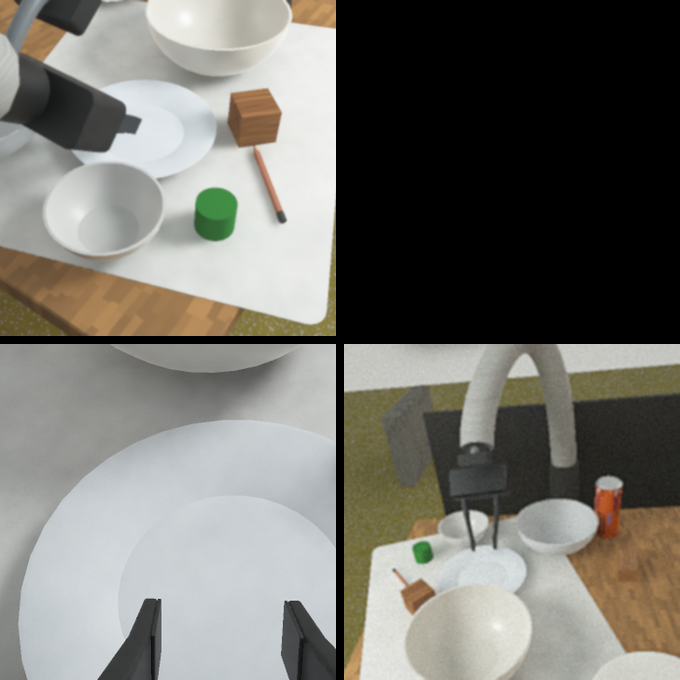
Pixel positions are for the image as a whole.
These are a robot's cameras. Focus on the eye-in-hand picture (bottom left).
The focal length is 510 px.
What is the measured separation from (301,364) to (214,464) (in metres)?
0.097

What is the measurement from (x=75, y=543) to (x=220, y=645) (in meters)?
0.078

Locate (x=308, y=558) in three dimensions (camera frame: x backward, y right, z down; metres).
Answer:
(-0.221, 0.062, 0.020)

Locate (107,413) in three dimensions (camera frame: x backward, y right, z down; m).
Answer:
(-0.288, -0.034, -0.056)

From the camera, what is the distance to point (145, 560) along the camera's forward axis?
229mm

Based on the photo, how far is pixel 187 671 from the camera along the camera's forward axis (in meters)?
0.200

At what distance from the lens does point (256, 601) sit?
0.213 meters

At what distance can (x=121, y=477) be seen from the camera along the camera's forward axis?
24.4 centimetres

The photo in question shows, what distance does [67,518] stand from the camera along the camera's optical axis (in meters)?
0.233

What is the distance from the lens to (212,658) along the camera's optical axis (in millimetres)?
201

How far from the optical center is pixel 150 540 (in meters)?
0.234

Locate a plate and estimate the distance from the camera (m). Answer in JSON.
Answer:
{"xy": [239, 560], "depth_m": 0.224}

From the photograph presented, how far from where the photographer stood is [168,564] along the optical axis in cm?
22.7
